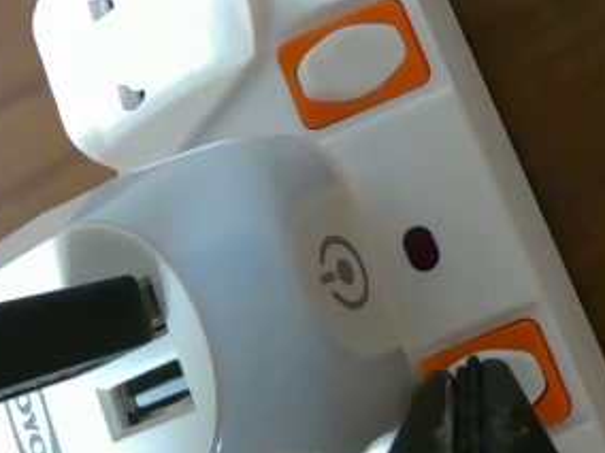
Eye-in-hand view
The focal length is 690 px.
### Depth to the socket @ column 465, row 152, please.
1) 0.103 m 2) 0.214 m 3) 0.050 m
1)

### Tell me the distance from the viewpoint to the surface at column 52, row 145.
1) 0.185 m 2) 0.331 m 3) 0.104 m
1)

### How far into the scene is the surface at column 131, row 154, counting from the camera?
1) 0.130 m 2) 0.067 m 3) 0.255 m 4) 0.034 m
1)

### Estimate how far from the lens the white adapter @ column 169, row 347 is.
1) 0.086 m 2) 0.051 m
1)

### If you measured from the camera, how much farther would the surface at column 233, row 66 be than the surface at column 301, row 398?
0.033 m

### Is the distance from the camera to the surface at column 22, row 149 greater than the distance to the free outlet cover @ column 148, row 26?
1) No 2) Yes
2)

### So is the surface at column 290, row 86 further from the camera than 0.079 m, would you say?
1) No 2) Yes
2)

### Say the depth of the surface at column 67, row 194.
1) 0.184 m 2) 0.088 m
1)

